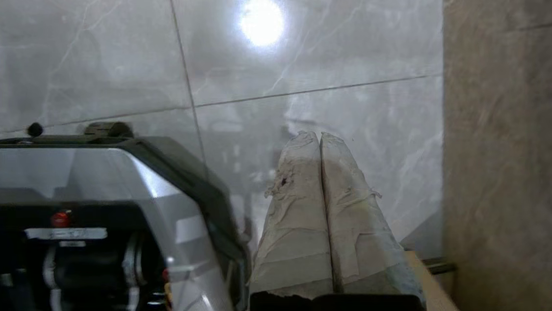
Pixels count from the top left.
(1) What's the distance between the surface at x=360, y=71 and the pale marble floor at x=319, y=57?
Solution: 0.098 meters
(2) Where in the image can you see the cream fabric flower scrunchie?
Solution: no cream fabric flower scrunchie visible
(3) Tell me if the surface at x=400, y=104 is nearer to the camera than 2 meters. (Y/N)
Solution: Y
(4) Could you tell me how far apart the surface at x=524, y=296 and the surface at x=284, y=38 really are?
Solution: 0.667 meters
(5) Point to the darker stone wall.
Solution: x=519, y=145
